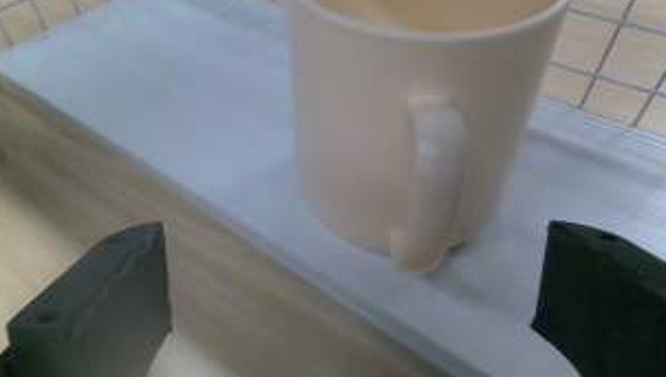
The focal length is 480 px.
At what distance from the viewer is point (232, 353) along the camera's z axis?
171 mm

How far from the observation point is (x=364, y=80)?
0.427 feet

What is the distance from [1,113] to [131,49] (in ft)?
0.279

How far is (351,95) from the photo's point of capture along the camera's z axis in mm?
136

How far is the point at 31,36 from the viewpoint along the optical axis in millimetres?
311

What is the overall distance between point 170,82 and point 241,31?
65 mm

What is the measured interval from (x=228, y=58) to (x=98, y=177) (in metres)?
0.104

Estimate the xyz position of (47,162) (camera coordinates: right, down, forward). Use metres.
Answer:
(-0.151, -0.014, 0.246)

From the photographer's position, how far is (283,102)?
254mm

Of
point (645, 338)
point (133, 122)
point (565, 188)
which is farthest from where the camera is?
point (133, 122)

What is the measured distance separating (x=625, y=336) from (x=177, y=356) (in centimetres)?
14.5

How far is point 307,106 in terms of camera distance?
6.11 inches

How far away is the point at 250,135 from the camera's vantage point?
0.770ft

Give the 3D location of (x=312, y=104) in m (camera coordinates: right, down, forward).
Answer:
(-0.007, -0.026, 0.151)

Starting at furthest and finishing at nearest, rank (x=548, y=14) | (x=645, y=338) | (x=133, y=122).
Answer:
(x=133, y=122) → (x=548, y=14) → (x=645, y=338)

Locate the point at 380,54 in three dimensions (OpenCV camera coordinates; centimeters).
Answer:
(1.2, -3.4, 12.3)

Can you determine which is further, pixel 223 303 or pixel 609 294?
pixel 223 303

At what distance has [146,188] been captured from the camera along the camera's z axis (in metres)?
0.232

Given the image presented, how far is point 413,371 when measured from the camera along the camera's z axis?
0.166 m

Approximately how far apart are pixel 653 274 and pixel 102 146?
9.93 inches

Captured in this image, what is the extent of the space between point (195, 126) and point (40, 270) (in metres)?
0.097

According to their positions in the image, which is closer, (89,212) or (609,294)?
(609,294)

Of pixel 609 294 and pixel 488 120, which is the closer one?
pixel 609 294
